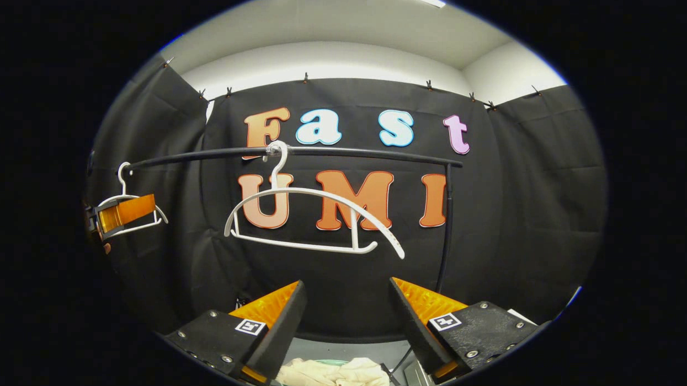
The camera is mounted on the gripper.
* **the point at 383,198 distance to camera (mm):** 850
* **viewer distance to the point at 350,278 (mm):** 863
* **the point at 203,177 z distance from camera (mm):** 772
